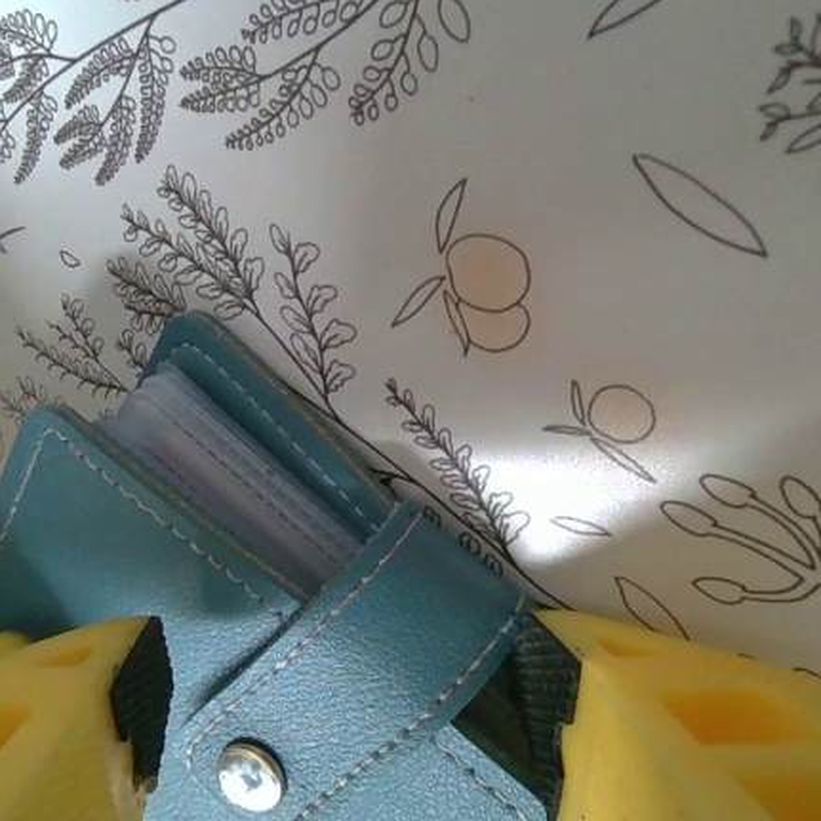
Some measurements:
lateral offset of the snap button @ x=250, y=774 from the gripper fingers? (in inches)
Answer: 0.5 in to the left.
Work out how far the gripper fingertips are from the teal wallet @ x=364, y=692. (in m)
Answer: 0.006 m.
